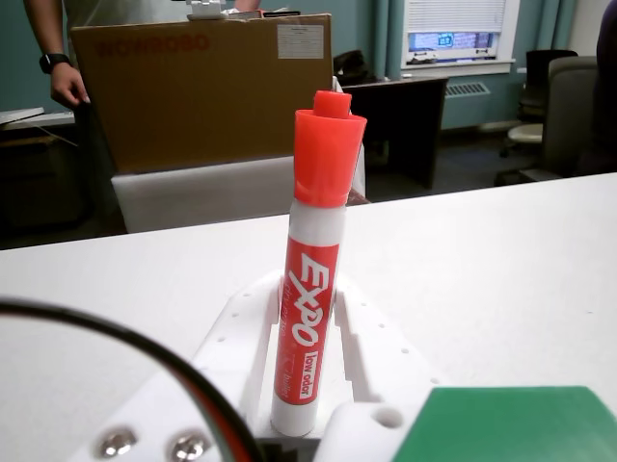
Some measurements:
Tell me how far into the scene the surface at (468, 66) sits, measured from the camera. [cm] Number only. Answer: 287.5
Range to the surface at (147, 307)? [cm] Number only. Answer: 20.5
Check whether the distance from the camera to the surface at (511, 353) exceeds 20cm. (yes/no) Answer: no
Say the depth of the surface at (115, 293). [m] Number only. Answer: 0.221
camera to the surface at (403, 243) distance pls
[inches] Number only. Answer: 10.3
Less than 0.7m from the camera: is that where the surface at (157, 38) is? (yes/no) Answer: yes
